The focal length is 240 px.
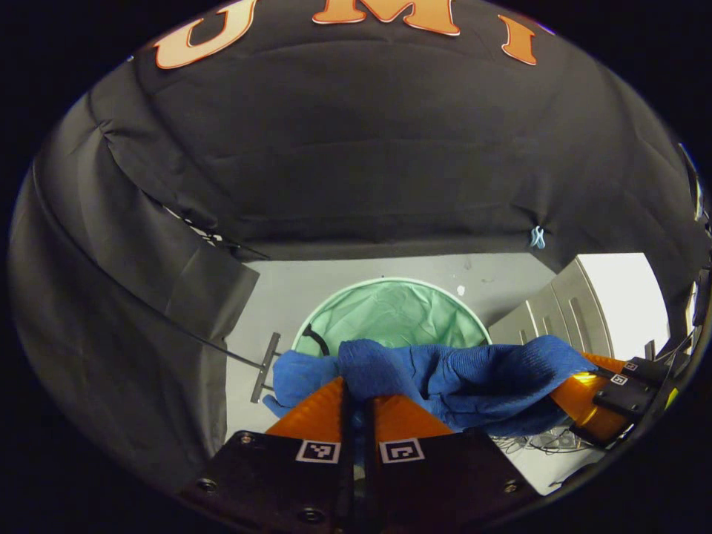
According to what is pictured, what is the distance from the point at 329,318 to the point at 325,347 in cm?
5.1

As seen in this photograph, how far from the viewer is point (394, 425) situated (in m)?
0.09

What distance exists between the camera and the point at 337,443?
0.07 m

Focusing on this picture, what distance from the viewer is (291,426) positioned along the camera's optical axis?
0.270ft

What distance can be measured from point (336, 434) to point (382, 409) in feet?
0.11

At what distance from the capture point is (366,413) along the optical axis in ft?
0.34

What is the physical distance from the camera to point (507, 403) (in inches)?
4.36

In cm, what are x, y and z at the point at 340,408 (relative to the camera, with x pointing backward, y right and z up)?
(-10.6, -0.9, -8.6)

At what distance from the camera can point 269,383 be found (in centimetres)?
67.3

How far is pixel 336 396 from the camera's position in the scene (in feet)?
0.39

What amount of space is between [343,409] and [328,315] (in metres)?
0.24

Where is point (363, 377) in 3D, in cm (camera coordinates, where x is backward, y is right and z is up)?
(-13.7, 0.4, -8.0)

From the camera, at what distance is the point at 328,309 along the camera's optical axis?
0.34 metres

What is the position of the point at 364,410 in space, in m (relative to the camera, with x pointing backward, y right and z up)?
(-0.111, 0.004, -0.091)

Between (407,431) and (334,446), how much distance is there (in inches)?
1.36

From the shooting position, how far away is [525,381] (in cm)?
10.9
